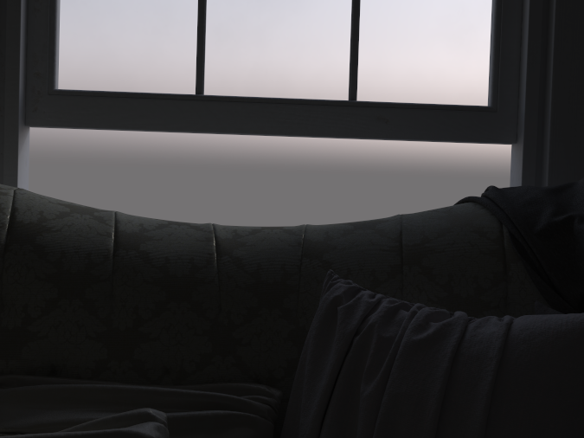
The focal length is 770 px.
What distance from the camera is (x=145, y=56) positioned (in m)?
2.12

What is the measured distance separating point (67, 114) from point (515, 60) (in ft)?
4.10

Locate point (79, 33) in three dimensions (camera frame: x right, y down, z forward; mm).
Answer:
(-585, -511, 2107)

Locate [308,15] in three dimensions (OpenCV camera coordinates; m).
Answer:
(0.05, -0.57, 2.13)

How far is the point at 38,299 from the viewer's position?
1475mm

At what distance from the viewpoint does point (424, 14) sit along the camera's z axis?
214cm

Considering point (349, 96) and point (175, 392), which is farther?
point (349, 96)

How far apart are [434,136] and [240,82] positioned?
0.56 meters

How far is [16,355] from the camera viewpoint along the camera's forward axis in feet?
4.76

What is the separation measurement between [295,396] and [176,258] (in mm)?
383

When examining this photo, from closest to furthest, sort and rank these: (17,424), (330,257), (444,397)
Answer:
(444,397) < (17,424) < (330,257)

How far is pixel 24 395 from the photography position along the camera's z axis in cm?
136

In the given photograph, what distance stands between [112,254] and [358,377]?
1.89 feet

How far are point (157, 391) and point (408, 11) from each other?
130cm

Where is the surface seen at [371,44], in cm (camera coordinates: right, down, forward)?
(22, -49, 214)

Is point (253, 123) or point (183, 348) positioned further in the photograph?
point (253, 123)

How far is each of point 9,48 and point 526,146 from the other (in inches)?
55.7

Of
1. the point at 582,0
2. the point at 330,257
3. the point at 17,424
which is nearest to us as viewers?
the point at 17,424

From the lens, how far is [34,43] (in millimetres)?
2077

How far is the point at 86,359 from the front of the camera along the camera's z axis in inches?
57.5

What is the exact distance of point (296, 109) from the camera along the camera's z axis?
2.12 metres

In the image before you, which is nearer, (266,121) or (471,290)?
(471,290)

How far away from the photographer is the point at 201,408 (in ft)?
4.54
